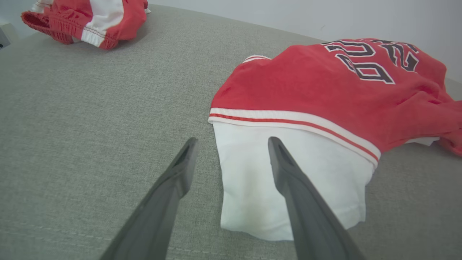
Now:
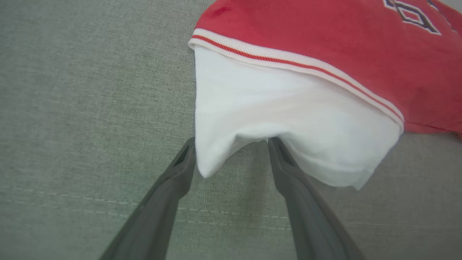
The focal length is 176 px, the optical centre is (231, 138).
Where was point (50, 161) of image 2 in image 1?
[109, 214]
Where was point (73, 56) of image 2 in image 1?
[128, 132]
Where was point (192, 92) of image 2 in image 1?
[215, 157]
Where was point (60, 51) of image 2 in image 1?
[119, 128]
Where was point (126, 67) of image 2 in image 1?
[166, 139]
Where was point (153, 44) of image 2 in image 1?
[185, 120]
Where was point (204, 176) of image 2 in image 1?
[224, 226]
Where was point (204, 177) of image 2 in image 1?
[224, 227]
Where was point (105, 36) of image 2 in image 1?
[151, 115]
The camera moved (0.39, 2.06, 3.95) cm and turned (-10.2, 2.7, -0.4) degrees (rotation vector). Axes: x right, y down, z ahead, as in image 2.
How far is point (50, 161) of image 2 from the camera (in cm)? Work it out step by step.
Same point in image 1: (109, 214)
Lens distortion: too large to triangulate
Estimated depth ≈ 9.6 cm
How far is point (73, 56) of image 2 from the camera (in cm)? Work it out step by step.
Same point in image 1: (128, 132)
Lens distortion: too large to triangulate
Estimated depth ≈ 11.0 cm
